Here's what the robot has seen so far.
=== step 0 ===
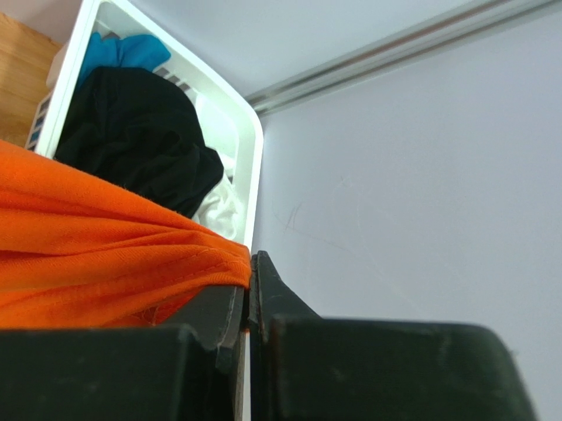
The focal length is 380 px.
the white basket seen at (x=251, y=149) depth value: 598 millimetres
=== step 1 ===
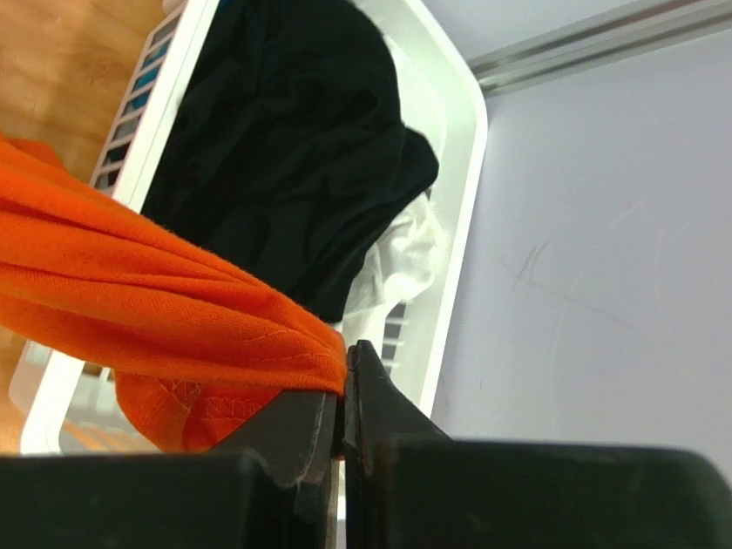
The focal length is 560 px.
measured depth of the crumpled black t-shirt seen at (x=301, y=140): 353 millimetres
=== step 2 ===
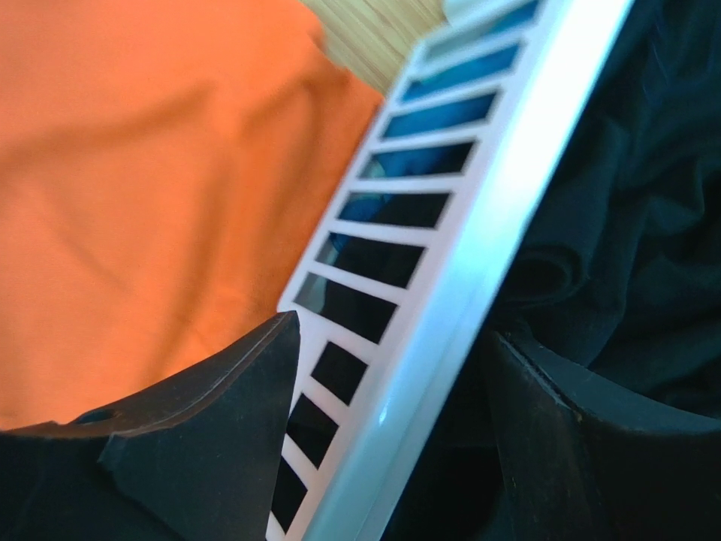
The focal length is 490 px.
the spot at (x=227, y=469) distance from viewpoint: 90 millimetres
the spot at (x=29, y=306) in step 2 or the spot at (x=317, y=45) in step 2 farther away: the spot at (x=317, y=45) in step 2
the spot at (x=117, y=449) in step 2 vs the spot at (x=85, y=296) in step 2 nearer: the spot at (x=117, y=449) in step 2
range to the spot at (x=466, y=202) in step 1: 538 millimetres
